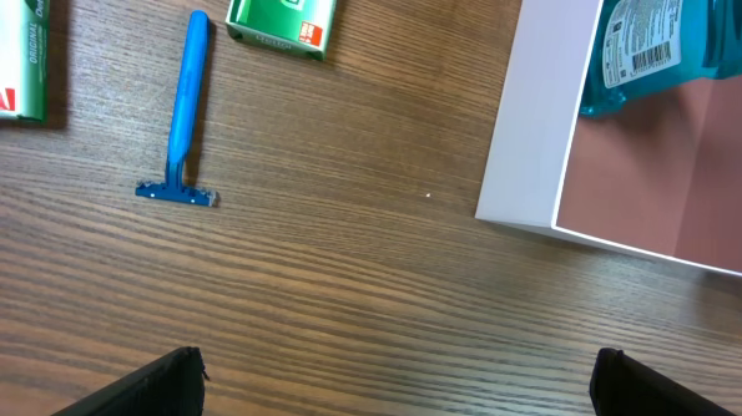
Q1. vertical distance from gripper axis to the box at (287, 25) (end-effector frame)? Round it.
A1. up 7 cm

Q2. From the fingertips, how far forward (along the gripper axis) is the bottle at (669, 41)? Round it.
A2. 17 cm

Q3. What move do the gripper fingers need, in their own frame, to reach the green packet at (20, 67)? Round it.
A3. left 19 cm, then up 5 cm, then forward 15 cm

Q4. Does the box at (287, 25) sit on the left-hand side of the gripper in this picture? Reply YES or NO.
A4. YES

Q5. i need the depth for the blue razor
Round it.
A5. 24 cm

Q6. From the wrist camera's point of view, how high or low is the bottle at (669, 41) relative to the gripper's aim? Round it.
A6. up 7 cm

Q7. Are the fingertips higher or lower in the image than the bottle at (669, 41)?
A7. lower

